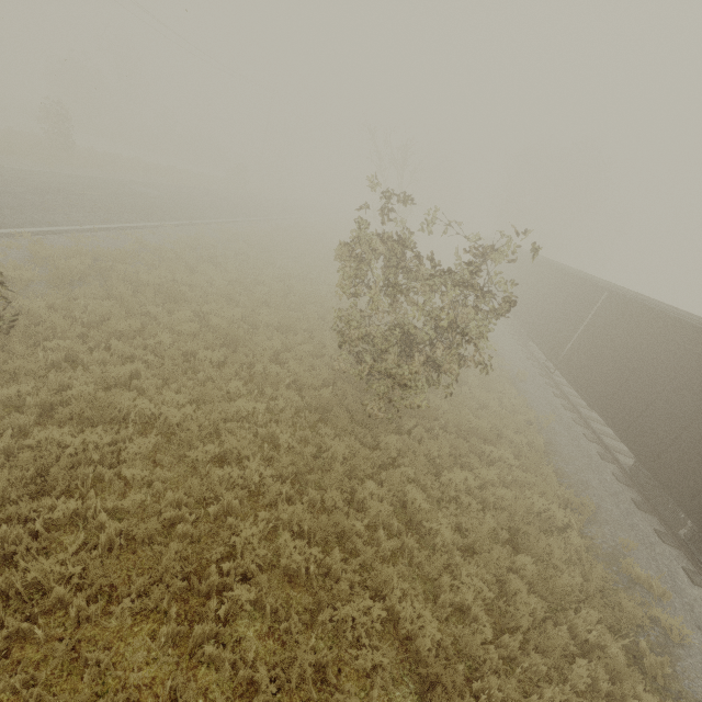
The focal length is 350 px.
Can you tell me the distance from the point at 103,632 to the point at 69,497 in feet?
6.65

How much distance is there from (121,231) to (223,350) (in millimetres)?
9743

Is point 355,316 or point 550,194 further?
point 550,194

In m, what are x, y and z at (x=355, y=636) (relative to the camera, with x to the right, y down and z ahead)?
(0.07, 3.94, 4.84)

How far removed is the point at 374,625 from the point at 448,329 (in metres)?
6.01

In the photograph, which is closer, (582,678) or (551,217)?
(582,678)

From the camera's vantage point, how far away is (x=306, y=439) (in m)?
8.30

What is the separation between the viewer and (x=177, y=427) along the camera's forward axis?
6891 mm

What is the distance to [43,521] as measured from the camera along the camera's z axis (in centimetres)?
477

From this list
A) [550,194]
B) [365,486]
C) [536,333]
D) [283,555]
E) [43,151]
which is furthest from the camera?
[550,194]

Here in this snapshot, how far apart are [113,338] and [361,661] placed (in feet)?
26.3

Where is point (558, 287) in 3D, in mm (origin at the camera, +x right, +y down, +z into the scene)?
(10511, -3189, 17750)

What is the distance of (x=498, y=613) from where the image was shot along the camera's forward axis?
6199 millimetres

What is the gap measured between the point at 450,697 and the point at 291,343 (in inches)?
362

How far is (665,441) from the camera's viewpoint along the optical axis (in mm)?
9031

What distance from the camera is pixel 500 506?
8320 millimetres

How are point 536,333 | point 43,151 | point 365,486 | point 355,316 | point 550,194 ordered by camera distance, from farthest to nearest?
point 550,194 → point 43,151 → point 536,333 → point 355,316 → point 365,486

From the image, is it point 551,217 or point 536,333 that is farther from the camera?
point 551,217
